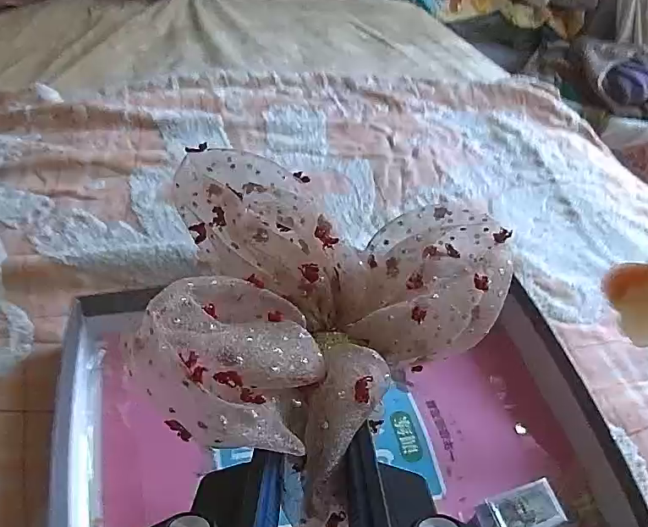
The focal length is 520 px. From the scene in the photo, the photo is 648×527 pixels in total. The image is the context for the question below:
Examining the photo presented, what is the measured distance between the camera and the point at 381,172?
0.514 metres

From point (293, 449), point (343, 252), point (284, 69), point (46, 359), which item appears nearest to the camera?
point (293, 449)

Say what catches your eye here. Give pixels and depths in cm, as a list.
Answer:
- tray (75, 410): 26.3 cm
- sheer sequinned bow (312, 308): 12.8 cm

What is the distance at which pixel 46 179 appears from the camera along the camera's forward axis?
437mm

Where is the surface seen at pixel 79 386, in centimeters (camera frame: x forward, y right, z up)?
(27.8, -14.4, -7.1)

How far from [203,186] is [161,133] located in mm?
416

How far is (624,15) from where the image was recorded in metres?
1.436

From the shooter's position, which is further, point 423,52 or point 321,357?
point 423,52

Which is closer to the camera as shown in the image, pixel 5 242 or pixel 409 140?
pixel 5 242

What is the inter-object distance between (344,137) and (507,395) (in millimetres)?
339

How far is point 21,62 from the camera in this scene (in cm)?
68.5

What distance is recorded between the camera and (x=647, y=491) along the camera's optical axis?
274mm

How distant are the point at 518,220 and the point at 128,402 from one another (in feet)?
1.260

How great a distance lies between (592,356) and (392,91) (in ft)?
1.422

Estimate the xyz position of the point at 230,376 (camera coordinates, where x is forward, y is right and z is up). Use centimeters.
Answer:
(10.4, -1.9, -2.3)

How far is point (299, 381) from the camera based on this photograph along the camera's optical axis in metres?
0.106

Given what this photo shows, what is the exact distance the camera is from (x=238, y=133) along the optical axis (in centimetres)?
53.4

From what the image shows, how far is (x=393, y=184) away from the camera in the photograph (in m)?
0.502
